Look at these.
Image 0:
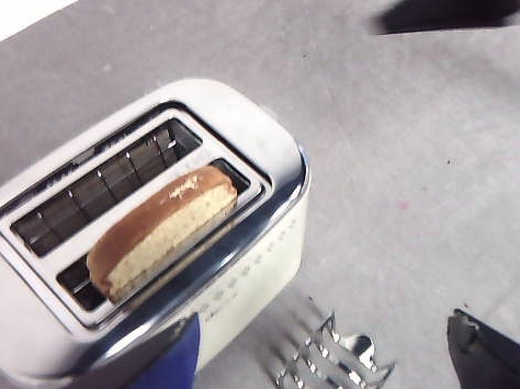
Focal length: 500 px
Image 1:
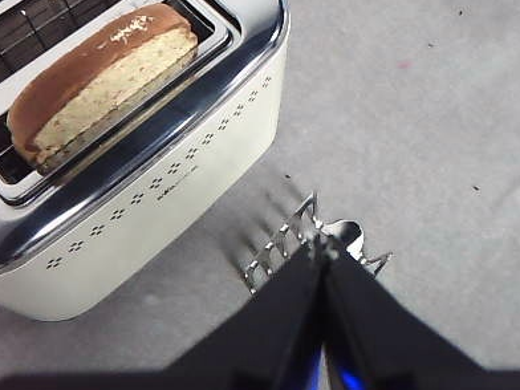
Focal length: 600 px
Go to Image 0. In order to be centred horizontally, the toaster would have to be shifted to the right.
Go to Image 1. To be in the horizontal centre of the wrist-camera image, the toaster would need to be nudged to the right.
